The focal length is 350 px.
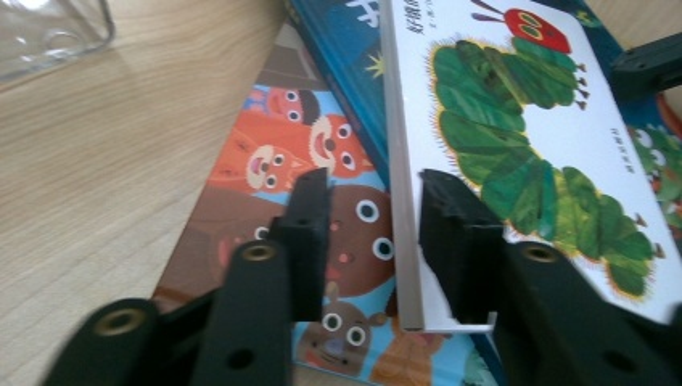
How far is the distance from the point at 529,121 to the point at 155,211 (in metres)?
0.163

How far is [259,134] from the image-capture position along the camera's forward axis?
137 millimetres

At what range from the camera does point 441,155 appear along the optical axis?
0.118m

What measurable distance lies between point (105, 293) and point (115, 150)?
0.056m

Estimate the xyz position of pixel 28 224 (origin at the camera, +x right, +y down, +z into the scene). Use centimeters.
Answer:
(-10.9, 1.1, 12.0)

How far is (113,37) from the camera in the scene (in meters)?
0.153

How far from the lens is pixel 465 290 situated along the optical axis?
76mm

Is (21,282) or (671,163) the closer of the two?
(21,282)

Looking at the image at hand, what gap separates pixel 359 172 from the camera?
5.69 inches

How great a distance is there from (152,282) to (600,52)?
286 mm

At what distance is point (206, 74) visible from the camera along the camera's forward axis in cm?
16.4

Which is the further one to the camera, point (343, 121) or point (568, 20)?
point (568, 20)

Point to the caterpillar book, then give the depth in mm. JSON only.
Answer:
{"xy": [517, 135], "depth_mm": 149}

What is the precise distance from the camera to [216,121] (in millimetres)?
156

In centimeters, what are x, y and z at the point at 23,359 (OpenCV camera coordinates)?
(-9.8, 5.1, 10.7)

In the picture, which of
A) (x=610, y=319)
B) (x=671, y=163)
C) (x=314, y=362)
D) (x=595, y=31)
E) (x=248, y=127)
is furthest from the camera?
(x=595, y=31)

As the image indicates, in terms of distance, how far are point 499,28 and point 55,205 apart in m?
0.212

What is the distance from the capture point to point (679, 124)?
0.726ft
